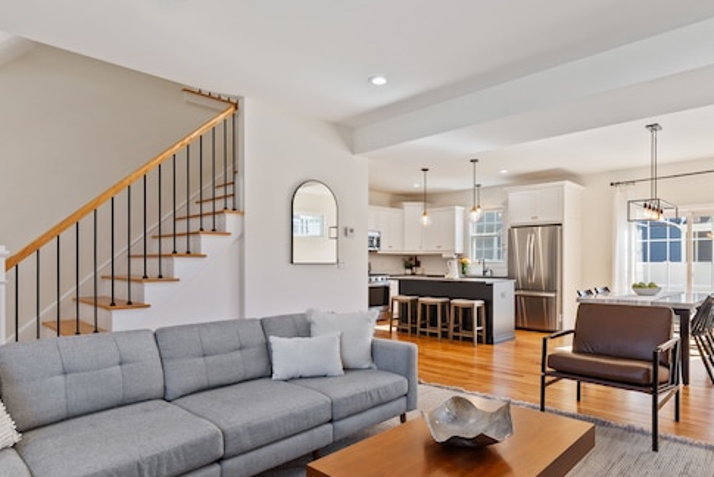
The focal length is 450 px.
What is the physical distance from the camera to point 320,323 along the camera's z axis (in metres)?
3.26

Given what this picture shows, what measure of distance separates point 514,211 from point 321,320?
224 inches

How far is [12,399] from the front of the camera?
2.12 metres

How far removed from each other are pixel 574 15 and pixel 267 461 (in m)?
3.17

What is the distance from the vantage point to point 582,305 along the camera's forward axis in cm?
373

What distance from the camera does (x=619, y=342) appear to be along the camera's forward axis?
3.32 m

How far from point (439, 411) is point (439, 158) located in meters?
3.79

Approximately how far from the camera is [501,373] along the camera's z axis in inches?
182

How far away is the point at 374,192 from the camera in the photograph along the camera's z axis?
981 cm

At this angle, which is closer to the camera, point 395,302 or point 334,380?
point 334,380

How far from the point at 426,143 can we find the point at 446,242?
15.5 feet

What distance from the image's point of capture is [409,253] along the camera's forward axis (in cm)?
983

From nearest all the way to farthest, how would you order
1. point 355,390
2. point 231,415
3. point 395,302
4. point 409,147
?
point 231,415, point 355,390, point 409,147, point 395,302

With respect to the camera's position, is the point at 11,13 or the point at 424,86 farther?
the point at 424,86

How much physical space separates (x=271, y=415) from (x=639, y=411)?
9.61ft

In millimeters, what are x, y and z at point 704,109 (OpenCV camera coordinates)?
(3531, -1307, 4344)

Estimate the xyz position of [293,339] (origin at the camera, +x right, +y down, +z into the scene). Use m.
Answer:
(-0.42, 0.69, 3.05)

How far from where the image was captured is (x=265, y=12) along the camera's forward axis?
2.94 metres

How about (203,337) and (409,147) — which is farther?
(409,147)

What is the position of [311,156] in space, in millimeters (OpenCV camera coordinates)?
(-480, -877, 4958)

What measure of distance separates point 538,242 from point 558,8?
5.33 meters

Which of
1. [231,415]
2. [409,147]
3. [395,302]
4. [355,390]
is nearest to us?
[231,415]

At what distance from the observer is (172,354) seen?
2679 millimetres
